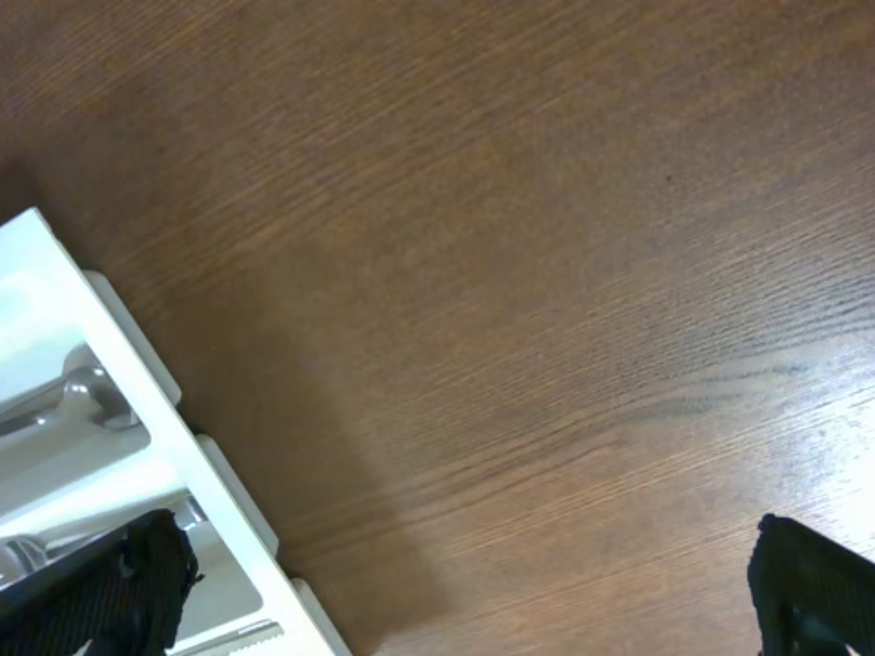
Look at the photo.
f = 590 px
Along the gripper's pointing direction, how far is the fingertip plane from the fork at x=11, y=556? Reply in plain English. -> 178 mm ahead.
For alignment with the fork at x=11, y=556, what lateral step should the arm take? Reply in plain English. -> Best guess: 264 mm to the left.
